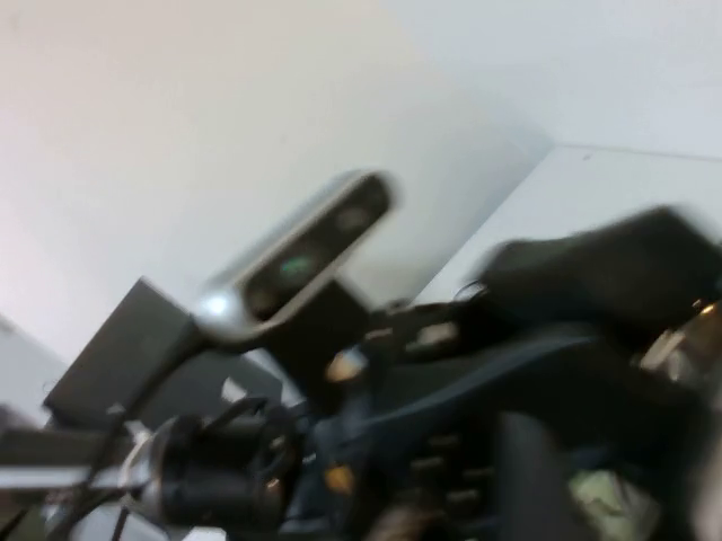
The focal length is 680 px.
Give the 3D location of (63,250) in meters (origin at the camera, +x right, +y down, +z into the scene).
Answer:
(-0.463, -0.054, 1.083)

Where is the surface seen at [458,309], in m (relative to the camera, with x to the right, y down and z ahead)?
(0.034, 0.008, 0.231)

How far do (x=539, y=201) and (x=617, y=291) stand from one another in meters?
0.936

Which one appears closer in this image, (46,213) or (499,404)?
(499,404)

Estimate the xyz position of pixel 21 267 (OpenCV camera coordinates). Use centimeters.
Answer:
(-52.9, -2.8, 108.5)

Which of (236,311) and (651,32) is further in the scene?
(651,32)

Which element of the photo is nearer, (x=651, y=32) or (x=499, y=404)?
(x=499, y=404)

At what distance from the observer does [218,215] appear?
3.586ft

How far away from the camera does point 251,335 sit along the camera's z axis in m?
0.226

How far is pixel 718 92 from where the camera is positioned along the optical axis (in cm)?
71.6

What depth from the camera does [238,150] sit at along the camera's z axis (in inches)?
41.68

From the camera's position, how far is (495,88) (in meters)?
1.044

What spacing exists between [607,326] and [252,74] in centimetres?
92.3

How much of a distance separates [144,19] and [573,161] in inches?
26.35

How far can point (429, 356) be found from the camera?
22.4 cm

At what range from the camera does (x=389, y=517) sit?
0.190 metres

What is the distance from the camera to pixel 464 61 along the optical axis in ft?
3.419

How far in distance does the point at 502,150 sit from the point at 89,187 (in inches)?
25.91

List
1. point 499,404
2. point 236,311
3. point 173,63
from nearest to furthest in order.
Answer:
point 499,404, point 236,311, point 173,63

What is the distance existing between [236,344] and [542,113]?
89.6 cm

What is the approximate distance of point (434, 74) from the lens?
106.7cm

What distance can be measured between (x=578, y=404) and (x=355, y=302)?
10.1 centimetres

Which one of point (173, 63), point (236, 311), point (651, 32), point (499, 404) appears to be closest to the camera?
point (499, 404)
